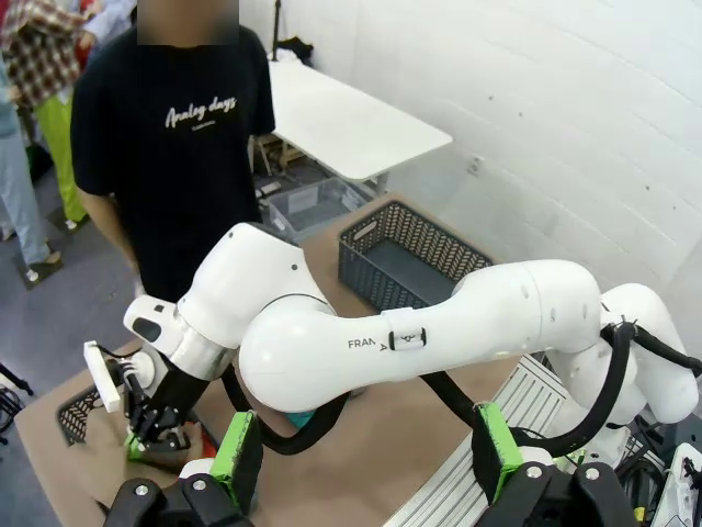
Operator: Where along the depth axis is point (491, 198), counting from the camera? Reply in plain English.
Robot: Point (491, 198) has a depth from the camera of 205 cm.
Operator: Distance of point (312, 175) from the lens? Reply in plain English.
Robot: The camera depth at point (312, 175) is 270 cm.
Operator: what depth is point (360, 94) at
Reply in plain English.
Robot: From the look of it, point (360, 94) is 172 cm from the camera.
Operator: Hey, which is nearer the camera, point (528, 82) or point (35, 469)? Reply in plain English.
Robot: Of point (35, 469) and point (528, 82), the one nearer the lens is point (35, 469).
